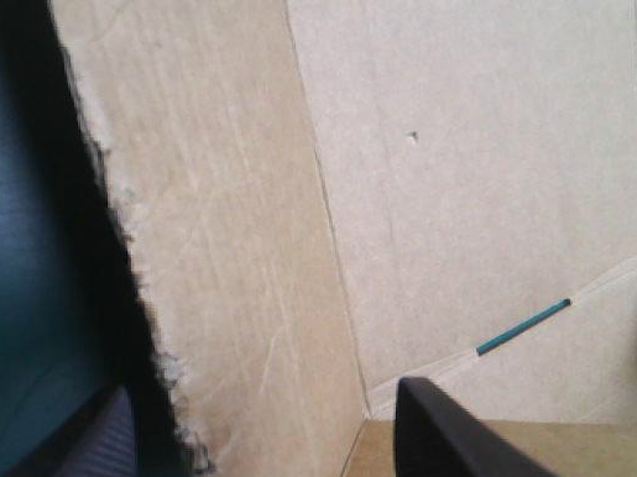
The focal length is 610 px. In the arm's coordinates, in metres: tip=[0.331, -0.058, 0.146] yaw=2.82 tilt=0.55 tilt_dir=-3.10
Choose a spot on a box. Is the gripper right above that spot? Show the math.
Box: at (356, 188)
Where the gripper would land: (153, 346)
Offset right in the image ≈ 0.073 m
Offset up in the image ≈ 0.040 m
Image right, in the arm's axes = (cos(yaw), sin(yaw)) = (cos(2.82), sin(2.82)) = (-0.949, 0.316)
Image up, in the arm's axes = (-sin(yaw), cos(yaw)) = (-0.316, -0.949)
Move = offset right × image right + offset up × image up = 0.073 × (-0.949, 0.316) + 0.040 × (-0.316, -0.949) = (-0.082, -0.015) m
New position = tip + move = (0.331, -0.058) + (-0.082, -0.015) = (0.249, -0.073) m
Distance to move = √((-0.082)² + (-0.015)²) = 0.083 m
Lined up (within 0.02 m)? 0.083 ≥ 0.02, so no
